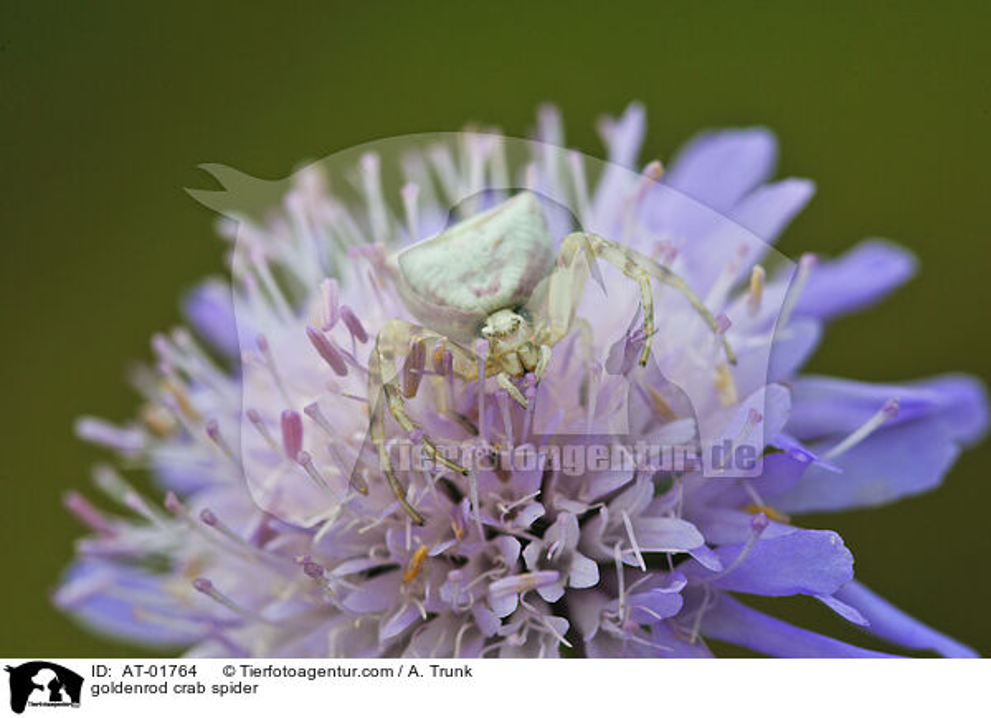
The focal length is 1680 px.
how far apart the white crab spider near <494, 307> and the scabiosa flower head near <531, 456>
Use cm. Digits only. 0.5
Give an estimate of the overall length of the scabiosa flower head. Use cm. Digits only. 3.2
